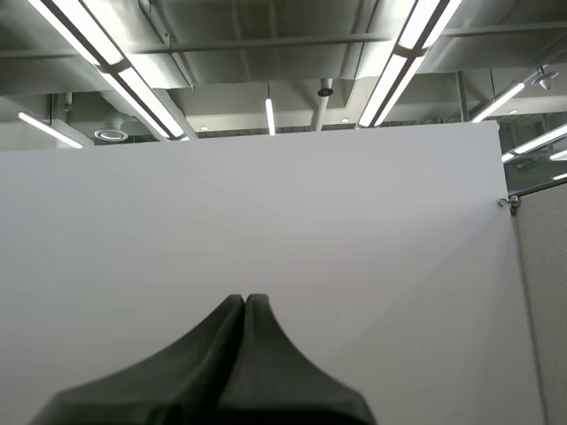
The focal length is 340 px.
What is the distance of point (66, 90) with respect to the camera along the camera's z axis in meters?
2.49

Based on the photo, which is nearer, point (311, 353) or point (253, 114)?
point (311, 353)

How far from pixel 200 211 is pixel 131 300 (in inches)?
7.76

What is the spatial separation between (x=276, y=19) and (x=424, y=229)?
176.5cm

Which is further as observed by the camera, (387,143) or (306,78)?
(306,78)

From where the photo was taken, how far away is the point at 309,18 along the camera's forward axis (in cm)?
191.3

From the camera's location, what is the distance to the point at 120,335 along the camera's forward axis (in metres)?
0.59

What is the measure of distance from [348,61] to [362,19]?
1.149ft

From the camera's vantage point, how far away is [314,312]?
58.8 centimetres

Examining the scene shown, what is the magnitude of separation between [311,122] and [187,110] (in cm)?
124.8

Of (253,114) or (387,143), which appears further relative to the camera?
(253,114)

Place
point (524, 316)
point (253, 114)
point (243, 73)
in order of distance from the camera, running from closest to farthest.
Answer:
point (524, 316) < point (243, 73) < point (253, 114)

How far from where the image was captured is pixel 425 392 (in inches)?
22.33

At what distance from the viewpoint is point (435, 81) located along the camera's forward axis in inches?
132.52

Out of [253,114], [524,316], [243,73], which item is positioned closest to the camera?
[524,316]

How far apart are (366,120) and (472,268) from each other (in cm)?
242.7

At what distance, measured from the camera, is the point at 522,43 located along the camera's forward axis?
2099mm

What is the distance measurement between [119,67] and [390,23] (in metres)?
1.64

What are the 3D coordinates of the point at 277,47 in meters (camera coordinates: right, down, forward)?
(-0.049, -1.056, 2.136)

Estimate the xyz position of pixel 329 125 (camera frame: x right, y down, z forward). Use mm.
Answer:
(470, -982, 3713)

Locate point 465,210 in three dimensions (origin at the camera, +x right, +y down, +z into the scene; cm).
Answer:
(31.6, -1.0, 60.0)

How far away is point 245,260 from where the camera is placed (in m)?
0.60

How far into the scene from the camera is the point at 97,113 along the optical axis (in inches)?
124.38
